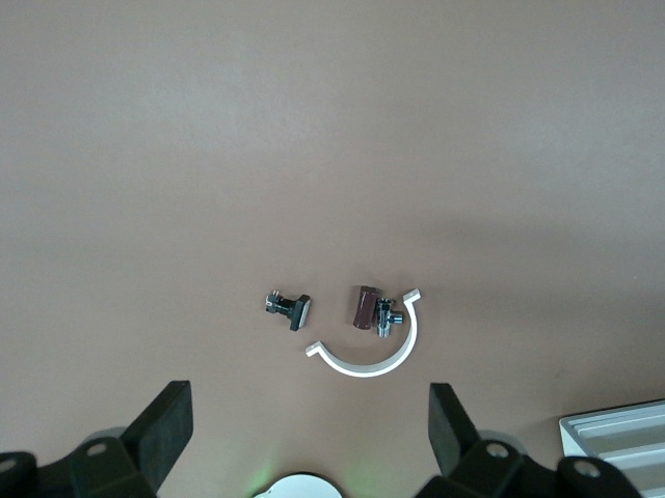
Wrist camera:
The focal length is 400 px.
**Question:** Figure out whether pixel x=31, y=300 or pixel x=481, y=482 is nearer the camera.
**Answer:** pixel x=481, y=482

**Question:** Figure out whether pixel x=445, y=108 or pixel x=20, y=288 is nearer the camera.
**Answer:** pixel x=445, y=108

**Question:** How far away from the viewer does pixel x=600, y=443 sit (millimeters)? No need to be exact. Just the number.
**Answer:** 623

**Question:** More than 790 mm between the camera and pixel x=202, y=263?
**Answer:** No

**Question:** Report the depth value at pixel x=46, y=389. [millimeters] No need to be exact. Just the number.
**Answer:** 692

**Question:** Any idea how far pixel x=31, y=300 is from pixel x=600, y=443 (millimeters)? No need to be exact. Just the number.
**Answer:** 938

